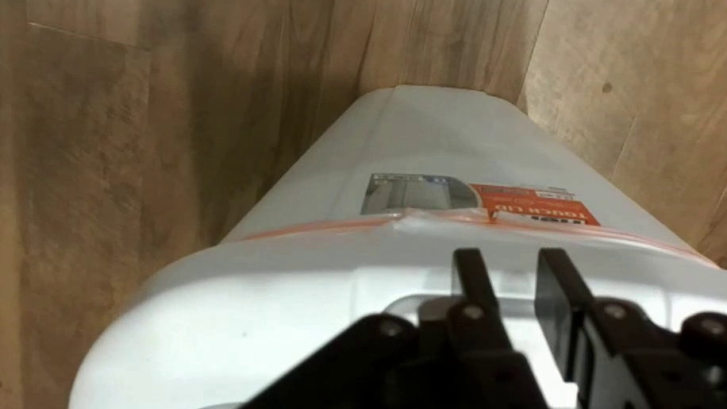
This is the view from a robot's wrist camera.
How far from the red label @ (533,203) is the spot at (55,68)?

The distance is about 0.694 m.

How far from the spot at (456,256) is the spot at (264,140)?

The distance is about 0.647 m.

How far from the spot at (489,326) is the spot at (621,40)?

The distance is about 0.680 m.

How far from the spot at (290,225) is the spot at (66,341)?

The distance is about 0.811 m.

